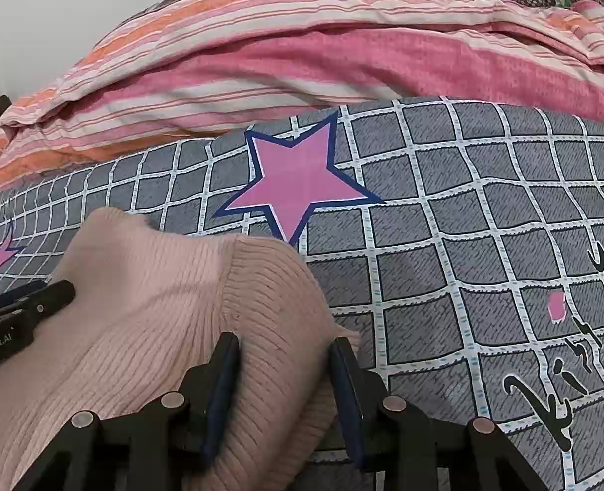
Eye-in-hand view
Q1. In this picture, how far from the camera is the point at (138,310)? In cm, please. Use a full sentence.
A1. In this image, the depth of the point at (138,310) is roughly 14.0 centimetres.

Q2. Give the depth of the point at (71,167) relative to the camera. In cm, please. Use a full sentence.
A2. The depth of the point at (71,167) is 32.9 centimetres.

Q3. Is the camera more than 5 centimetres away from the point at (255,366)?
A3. yes

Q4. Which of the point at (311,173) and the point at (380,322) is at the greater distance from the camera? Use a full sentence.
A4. Checking the point at (311,173) against the point at (380,322), the farther from the camera turns out to be the point at (311,173).

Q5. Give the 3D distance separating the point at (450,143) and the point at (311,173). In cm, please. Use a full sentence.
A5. Between the point at (450,143) and the point at (311,173), the distance is 10.9 centimetres.

